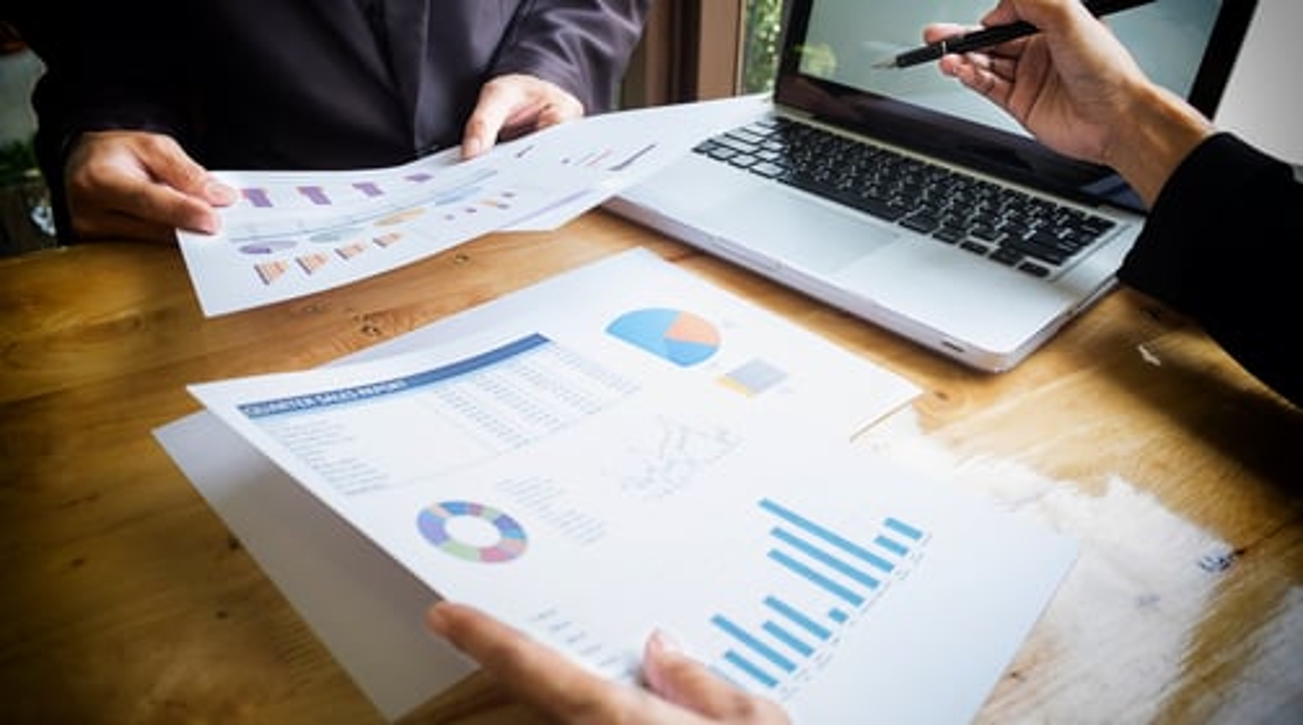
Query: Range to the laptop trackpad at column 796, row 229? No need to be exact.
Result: 62 centimeters, roughly.
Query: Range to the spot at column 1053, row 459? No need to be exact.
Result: 48 centimeters, roughly.
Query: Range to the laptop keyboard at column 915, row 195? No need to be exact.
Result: 64 centimeters, roughly.
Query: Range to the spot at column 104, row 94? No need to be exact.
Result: 69 centimeters, roughly.
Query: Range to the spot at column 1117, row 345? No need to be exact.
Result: 56 centimeters, roughly.
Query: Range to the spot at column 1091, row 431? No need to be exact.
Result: 50 centimeters, roughly.
